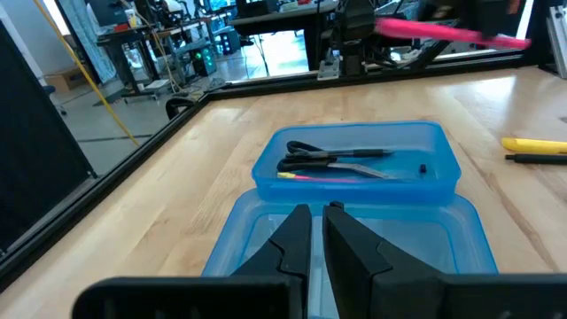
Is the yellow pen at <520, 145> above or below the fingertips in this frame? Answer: above
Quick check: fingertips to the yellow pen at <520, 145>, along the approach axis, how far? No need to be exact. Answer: 23 cm
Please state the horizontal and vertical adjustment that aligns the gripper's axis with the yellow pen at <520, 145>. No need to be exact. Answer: 27 cm right; 4 cm down
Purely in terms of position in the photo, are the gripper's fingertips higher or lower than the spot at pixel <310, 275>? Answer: higher
